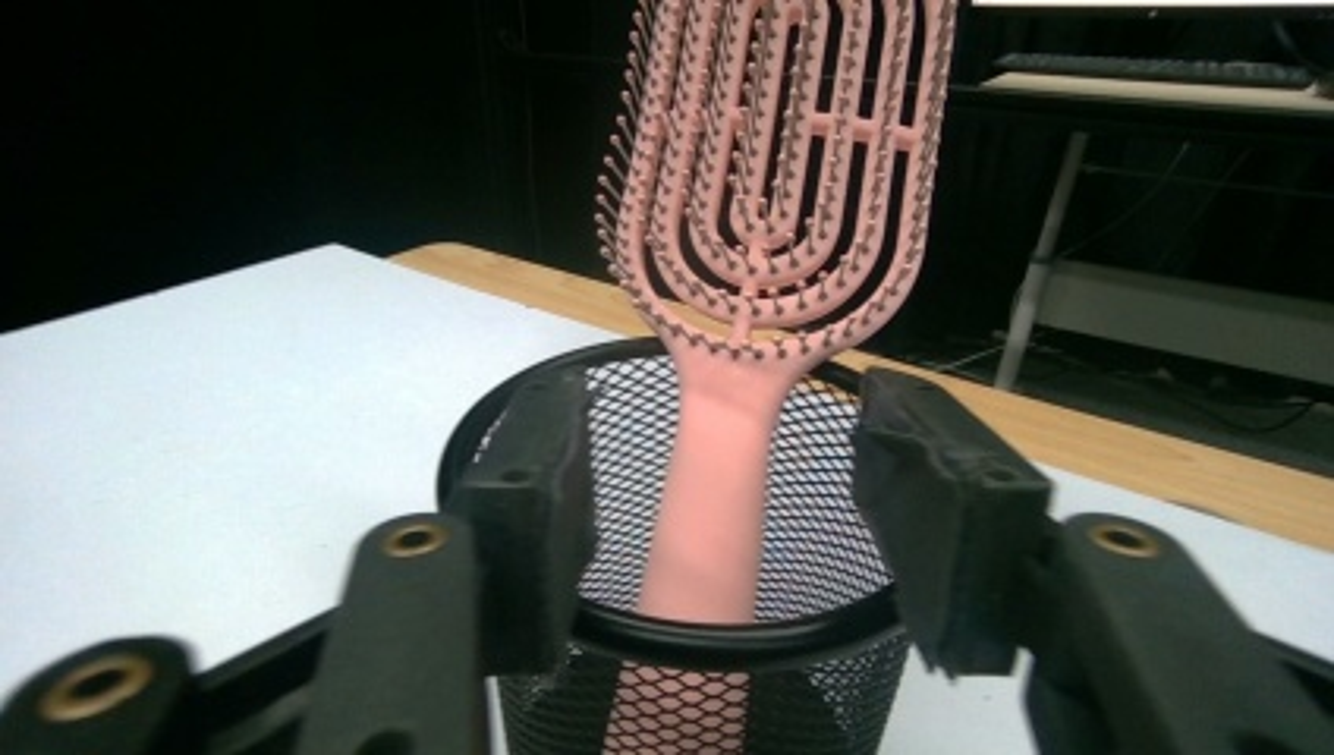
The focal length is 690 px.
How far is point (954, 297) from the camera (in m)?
1.51
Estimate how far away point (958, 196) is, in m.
1.41
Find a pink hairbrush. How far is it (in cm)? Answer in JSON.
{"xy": [762, 70], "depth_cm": 15.2}
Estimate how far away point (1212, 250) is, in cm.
128.1
